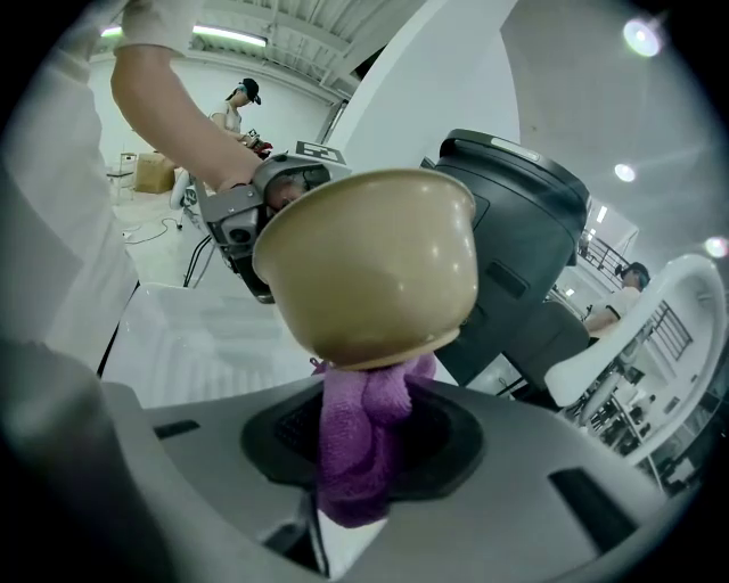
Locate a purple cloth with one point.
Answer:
[362, 437]

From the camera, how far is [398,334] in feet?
0.250

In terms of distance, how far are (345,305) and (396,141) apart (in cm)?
49.9

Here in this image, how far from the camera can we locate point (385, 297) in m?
0.073

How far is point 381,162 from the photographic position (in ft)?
1.294

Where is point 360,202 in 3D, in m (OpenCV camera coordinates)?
(-0.002, -0.034, 0.065)

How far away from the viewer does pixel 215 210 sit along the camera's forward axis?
0.101 m

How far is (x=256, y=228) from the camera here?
0.118 metres

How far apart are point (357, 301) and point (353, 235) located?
0.092ft

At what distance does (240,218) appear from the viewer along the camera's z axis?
10.9cm

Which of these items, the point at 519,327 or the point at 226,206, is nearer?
the point at 226,206

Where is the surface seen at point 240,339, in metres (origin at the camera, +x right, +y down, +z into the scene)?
(-0.159, 0.068, 0.188)

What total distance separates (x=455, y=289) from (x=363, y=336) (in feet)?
0.162

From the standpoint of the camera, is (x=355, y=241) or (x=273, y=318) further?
(x=273, y=318)

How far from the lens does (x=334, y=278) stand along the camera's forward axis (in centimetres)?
7.3

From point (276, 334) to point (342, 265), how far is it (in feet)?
0.652

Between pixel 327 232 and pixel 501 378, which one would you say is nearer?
pixel 327 232

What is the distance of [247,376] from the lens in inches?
6.37
